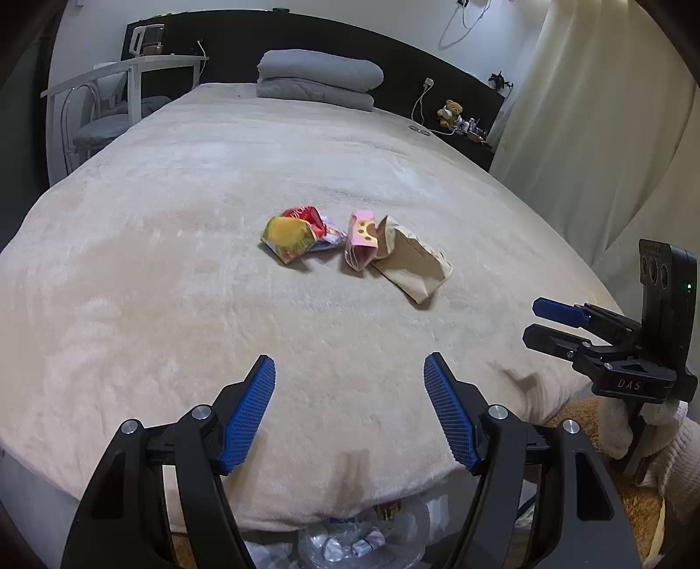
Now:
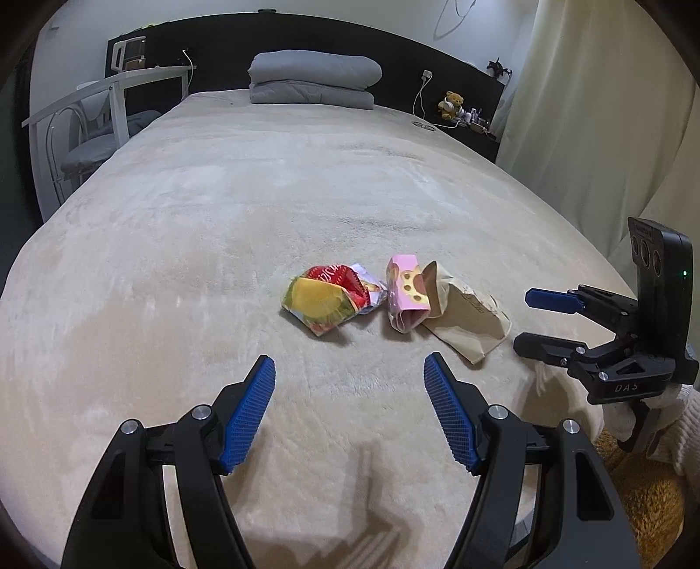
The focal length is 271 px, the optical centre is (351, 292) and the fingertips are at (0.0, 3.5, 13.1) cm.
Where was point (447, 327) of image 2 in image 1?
[396, 269]
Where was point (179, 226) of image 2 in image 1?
[187, 182]
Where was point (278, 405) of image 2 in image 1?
[245, 307]
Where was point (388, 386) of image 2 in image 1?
[338, 306]
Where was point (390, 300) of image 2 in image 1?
[347, 242]
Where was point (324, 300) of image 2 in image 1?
[292, 233]
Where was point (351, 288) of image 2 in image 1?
[313, 222]
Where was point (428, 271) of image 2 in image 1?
[382, 224]
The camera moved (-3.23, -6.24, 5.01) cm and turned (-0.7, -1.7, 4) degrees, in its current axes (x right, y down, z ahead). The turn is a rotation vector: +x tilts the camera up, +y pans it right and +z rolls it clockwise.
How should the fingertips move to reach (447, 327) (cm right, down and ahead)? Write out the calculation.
In image 1: (396, 269)
Lens distortion: small
Without the rotation = (396, 269) rotated by (0.7, 1.7, -4) degrees = (403, 262)
Parallax in y = 262 - 327 = -65 px
Pixels from centre = 262 - 292 = -30 px
Depth = (focal length * move down - pixels from centre * move ahead) / parallax = (271 * (-6.24) - (-30) * 5.01) / (-65) = (-1691.04 - (-150.3)) / (-65) = -1540.74 / (-65) = 23.7 cm
Right of the camera ~ 8.9 cm
Down from the camera ~ 3.2 cm
From the fingertips = (right, down, depth) - fingertips = (8.9, 3.2, 23.7) - (0.0, 3.5, 13.1) = (8.9, -0.3, 10.6) cm
Would the fingertips close on that exact spot? no
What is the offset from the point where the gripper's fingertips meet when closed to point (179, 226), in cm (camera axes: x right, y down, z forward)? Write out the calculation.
In image 1: (187, 182)
Lens distortion: too large to triangulate
Estimated depth ~ 24.6 cm
Right of the camera ~ -18.7 cm
Down from the camera ~ -7.2 cm
From the fingertips = (right, down, depth) - fingertips = (-18.7, -7.2, 24.6) - (0.0, 3.5, 13.1) = (-18.7, -10.7, 11.5) cm
Would the fingertips close on that exact spot? no
